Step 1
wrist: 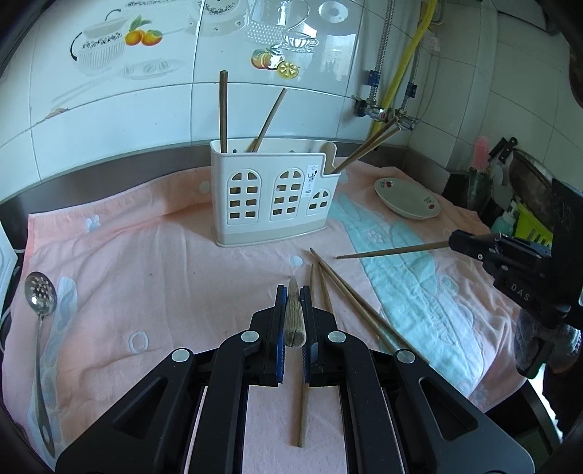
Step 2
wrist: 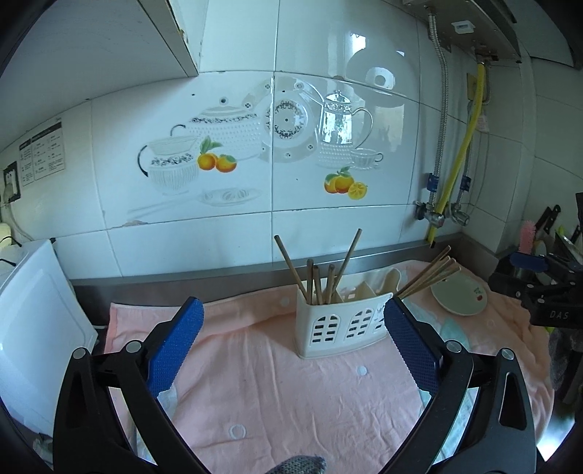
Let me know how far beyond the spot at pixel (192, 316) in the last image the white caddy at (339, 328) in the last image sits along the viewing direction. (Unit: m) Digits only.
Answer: 0.242
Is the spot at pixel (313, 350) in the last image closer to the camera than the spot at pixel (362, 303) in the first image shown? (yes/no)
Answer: no
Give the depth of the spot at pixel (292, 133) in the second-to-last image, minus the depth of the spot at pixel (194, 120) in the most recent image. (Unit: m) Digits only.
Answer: 0.145
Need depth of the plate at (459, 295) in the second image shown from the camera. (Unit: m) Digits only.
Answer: 0.485
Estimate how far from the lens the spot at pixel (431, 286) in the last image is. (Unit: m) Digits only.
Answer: 0.512
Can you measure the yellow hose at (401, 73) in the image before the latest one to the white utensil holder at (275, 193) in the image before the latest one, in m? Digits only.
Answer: 0.456
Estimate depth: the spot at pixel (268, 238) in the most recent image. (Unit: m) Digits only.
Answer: 0.429
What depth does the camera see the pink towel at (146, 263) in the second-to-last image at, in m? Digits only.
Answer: 0.263
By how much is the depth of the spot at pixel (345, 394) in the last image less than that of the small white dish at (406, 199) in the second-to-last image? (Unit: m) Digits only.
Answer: 0.241
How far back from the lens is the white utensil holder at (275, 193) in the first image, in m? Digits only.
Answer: 0.297
